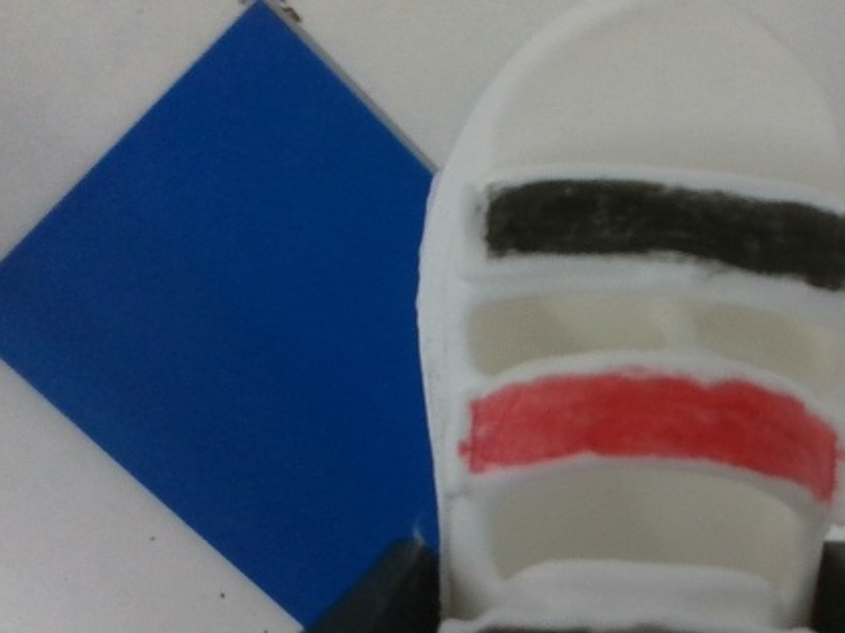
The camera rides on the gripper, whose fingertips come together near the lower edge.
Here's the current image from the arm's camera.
Input: how far r the fingers from the shoe
I need it in centimetres.
Output: 4.9 cm.
